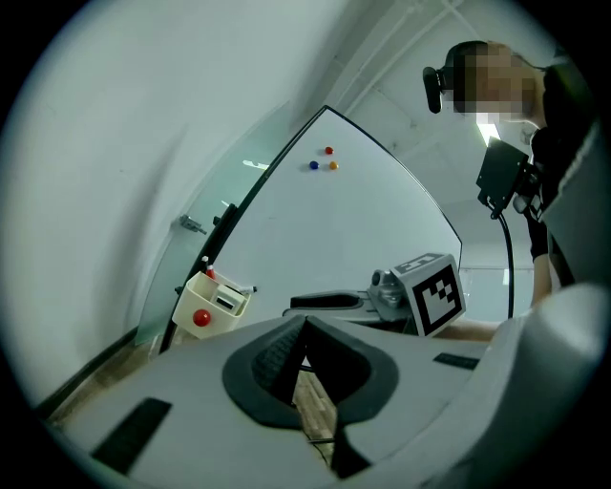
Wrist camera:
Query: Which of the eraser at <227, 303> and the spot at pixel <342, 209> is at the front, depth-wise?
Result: The eraser at <227, 303>
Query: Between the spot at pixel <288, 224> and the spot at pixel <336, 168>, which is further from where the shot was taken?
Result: The spot at pixel <336, 168>
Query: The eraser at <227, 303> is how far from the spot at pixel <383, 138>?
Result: 290.9 centimetres
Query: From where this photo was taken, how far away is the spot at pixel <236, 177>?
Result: 98.7 centimetres
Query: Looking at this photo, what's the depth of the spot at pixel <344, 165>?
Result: 44.0 centimetres
